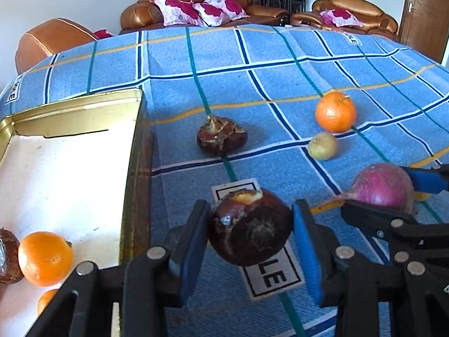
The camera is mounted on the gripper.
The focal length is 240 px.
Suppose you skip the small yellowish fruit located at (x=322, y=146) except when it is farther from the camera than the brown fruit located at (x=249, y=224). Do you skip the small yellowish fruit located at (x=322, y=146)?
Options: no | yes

no

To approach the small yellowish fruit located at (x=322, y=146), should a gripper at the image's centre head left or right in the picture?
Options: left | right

right

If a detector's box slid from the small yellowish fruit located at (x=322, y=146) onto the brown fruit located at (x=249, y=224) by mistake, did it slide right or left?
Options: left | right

left

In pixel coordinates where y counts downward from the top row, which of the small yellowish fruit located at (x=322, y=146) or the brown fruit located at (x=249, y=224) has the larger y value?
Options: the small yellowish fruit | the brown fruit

the brown fruit

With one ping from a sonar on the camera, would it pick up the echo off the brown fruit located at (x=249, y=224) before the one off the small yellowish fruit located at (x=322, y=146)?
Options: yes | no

yes

